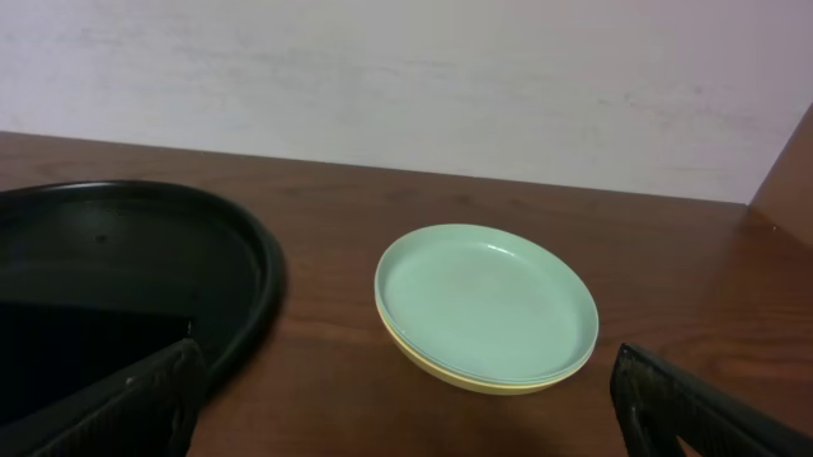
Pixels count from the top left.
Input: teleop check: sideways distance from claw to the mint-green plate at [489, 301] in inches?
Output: Probably 3.0 inches right.
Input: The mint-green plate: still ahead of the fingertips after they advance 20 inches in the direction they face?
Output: no
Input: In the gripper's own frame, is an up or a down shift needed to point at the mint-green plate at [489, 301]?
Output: Go down.
